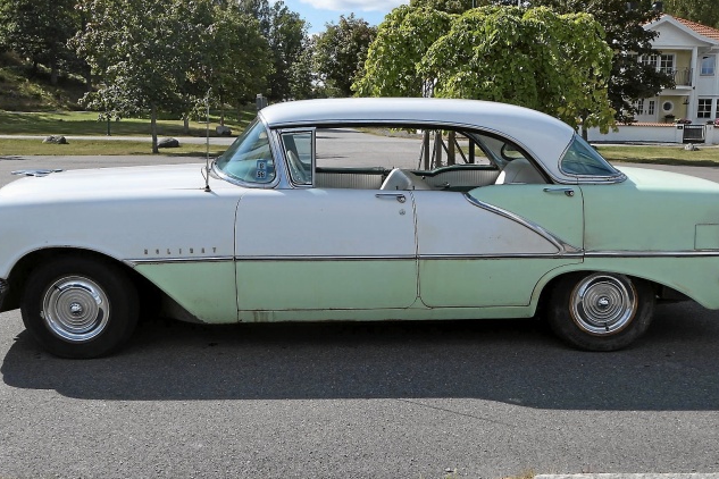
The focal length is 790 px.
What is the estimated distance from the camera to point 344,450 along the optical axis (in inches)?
141

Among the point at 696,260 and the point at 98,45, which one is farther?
the point at 98,45

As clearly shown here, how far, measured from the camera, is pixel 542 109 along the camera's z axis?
1092cm

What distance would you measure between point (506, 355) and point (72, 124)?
135 ft

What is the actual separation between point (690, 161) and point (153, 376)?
23.0 metres

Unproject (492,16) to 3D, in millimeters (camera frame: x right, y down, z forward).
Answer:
(1792, -3010, 10673)

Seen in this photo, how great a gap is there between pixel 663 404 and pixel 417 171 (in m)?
2.69

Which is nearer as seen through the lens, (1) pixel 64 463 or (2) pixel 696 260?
(1) pixel 64 463

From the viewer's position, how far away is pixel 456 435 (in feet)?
12.3

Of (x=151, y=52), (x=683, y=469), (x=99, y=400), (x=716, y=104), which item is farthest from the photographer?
(x=716, y=104)

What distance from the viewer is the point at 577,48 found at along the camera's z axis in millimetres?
11494

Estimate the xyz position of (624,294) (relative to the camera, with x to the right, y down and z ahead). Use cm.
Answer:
(163, 34, 490)

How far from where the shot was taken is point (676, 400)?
419 cm

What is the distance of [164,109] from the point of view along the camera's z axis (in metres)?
25.1

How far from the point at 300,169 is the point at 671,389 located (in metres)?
2.46

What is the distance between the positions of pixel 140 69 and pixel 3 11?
38336mm

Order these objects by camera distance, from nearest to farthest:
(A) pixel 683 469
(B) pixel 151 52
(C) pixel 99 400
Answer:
1. (A) pixel 683 469
2. (C) pixel 99 400
3. (B) pixel 151 52

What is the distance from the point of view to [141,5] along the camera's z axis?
25.0 m

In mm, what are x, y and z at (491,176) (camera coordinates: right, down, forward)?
(958, -458, 5762)

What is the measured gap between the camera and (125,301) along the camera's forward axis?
467 cm

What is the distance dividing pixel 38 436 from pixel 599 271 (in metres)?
3.24

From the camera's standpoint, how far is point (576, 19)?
38.0ft
